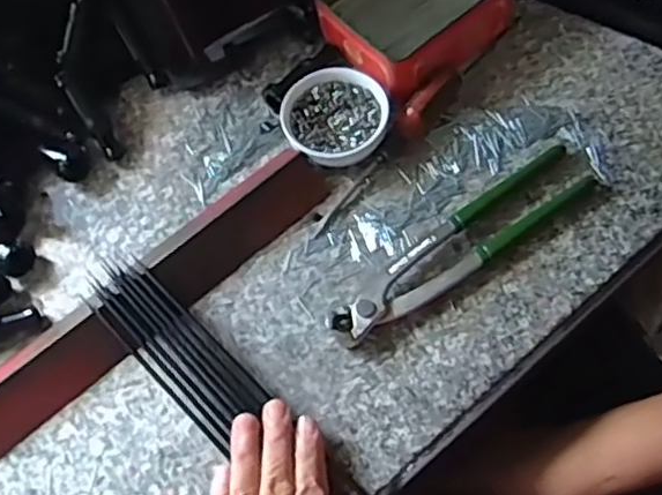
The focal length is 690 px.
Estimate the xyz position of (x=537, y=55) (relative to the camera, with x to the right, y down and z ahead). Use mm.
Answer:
(157, -146, 512)

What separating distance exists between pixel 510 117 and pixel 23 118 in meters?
0.344

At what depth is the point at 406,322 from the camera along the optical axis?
435 millimetres

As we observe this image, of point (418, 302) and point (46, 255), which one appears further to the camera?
point (46, 255)

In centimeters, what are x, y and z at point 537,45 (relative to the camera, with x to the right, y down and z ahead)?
(15.8, -15.5, 51.6)

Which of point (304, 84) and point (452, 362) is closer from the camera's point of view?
point (452, 362)

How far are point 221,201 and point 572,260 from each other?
0.239 metres

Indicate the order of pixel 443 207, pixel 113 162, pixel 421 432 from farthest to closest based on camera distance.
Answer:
pixel 113 162
pixel 443 207
pixel 421 432

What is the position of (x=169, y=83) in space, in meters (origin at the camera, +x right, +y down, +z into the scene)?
(-0.119, -0.123, 0.537)

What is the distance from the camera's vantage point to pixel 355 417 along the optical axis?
418mm

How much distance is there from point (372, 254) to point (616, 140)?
0.192m

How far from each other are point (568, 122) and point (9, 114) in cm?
39.3

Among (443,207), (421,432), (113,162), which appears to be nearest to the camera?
(421,432)

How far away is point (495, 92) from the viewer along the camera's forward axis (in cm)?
50.1

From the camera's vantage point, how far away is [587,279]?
43.1 centimetres

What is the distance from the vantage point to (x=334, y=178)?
49.3 centimetres

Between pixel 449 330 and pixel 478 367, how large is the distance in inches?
1.16

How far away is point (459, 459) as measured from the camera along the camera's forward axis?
52.4cm

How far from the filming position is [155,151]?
52.3cm

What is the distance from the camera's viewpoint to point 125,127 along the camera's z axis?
535mm

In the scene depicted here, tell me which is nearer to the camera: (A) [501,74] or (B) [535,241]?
(B) [535,241]

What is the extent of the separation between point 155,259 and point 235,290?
54 mm

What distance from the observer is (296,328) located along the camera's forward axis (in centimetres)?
44.7
